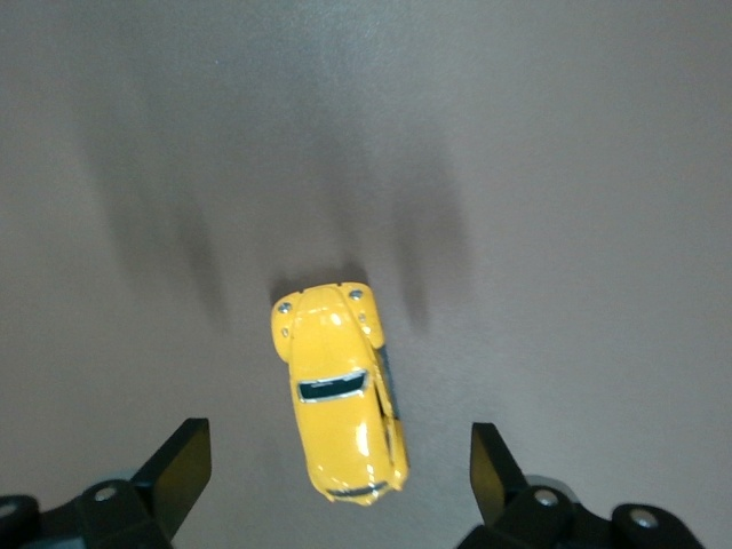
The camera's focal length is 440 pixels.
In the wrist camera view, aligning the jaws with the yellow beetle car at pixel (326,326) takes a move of 0.3 in left and 1.6 in up.
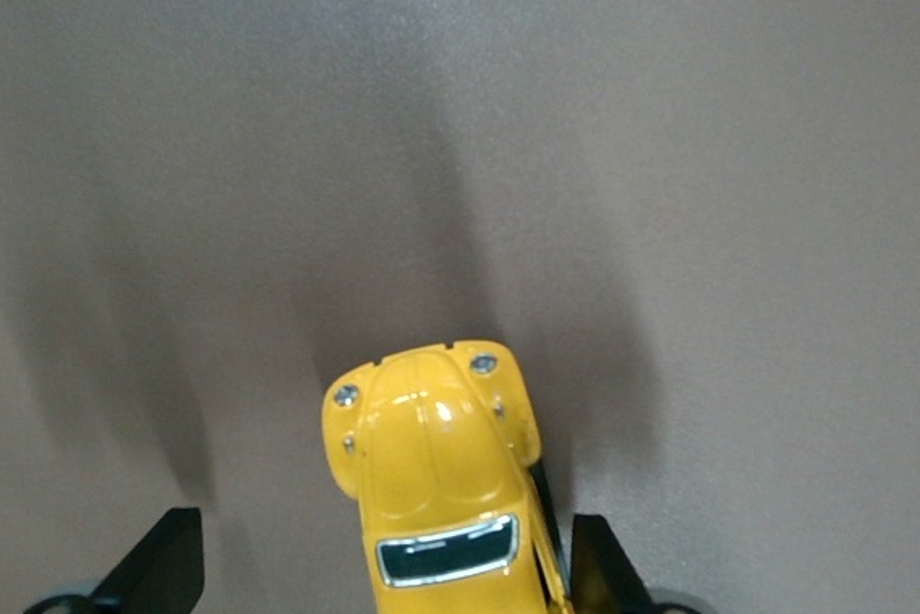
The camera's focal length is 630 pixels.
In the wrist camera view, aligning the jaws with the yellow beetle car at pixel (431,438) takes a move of 0.4 in right and 1.6 in up.
